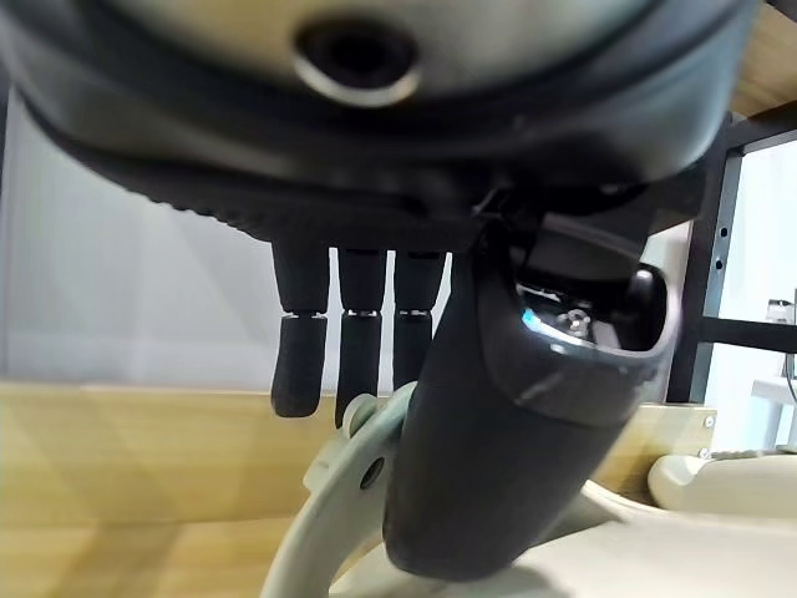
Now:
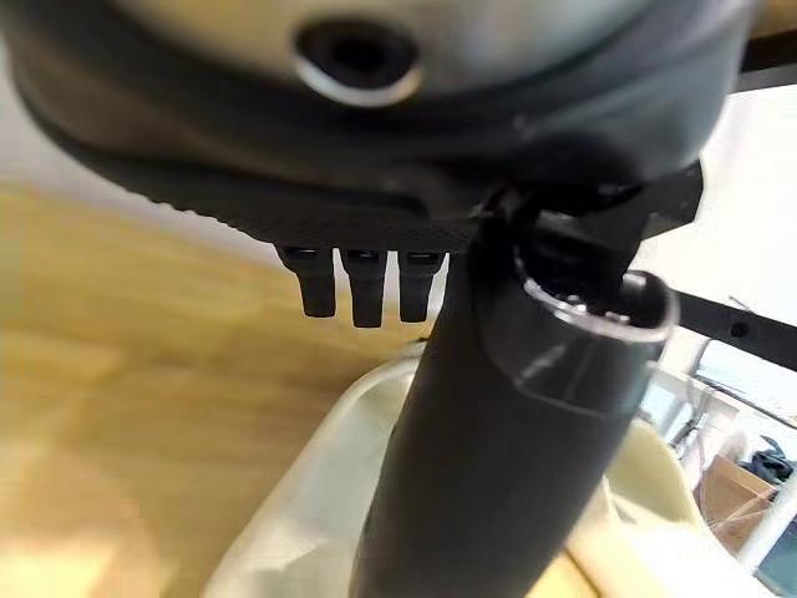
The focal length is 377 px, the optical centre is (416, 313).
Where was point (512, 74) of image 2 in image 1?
on the gripper
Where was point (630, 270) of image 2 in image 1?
on the gripper
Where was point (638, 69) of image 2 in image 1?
on the gripper
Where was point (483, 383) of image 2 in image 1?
on the gripper
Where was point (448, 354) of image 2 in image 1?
on the gripper
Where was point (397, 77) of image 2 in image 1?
on the gripper
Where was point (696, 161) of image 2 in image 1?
on the gripper
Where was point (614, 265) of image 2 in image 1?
on the gripper
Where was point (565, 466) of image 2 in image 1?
on the gripper
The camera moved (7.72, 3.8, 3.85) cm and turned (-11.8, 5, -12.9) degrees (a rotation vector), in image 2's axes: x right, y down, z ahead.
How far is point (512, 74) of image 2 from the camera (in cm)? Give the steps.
Same point in image 1: it moves with the camera, so can't triangulate
Estimated depth ≈ 4.7 cm
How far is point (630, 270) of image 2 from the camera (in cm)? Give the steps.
Same point in image 1: it moves with the camera, so can't triangulate
Estimated depth ≈ 6.5 cm
